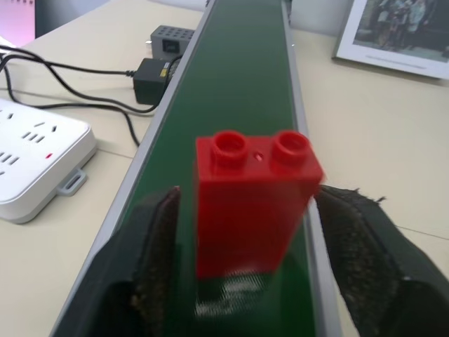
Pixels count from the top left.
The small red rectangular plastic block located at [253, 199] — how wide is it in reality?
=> The true width of the small red rectangular plastic block located at [253, 199] is 0.03 m.
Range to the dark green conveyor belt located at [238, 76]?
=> The depth of the dark green conveyor belt located at [238, 76] is 0.22 m.
